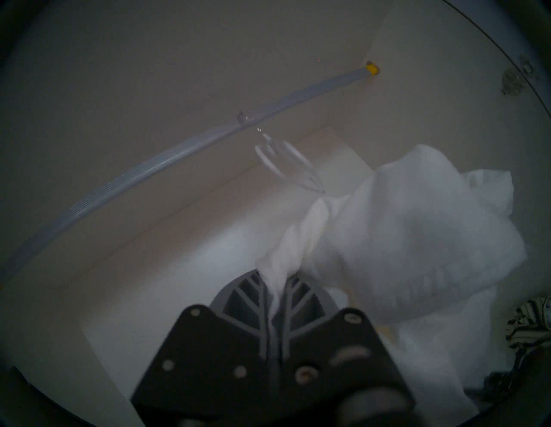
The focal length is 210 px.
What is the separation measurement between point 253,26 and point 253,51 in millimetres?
39

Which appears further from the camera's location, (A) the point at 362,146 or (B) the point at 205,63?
(A) the point at 362,146

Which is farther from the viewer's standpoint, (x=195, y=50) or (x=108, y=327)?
(x=108, y=327)

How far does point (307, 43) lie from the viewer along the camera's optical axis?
0.347 meters

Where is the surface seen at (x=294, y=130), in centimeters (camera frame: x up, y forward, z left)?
(24.5, 61.3, -6.2)

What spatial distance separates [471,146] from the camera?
1.367ft

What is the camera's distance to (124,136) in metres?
0.264

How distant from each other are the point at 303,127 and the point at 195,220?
424mm

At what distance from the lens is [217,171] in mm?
517

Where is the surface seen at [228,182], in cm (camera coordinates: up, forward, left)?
(8.8, 60.5, 13.1)

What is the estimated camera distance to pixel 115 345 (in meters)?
0.404

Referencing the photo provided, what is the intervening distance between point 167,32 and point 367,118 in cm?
59.7

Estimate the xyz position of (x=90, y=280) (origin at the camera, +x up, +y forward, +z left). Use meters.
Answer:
(-0.170, 0.447, 0.456)

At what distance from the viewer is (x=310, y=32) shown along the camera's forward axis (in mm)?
327

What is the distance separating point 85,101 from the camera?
0.190 meters

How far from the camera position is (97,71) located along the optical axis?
174mm

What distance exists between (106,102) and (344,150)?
0.690m

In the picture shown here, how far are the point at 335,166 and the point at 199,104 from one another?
0.499 meters

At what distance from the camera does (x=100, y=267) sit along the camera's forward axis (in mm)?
463

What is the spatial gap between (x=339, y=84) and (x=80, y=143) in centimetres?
49.5

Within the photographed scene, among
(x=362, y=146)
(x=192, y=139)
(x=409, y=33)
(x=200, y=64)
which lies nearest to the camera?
(x=200, y=64)

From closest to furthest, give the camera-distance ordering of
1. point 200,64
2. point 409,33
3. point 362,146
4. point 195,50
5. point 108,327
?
point 195,50, point 200,64, point 409,33, point 108,327, point 362,146
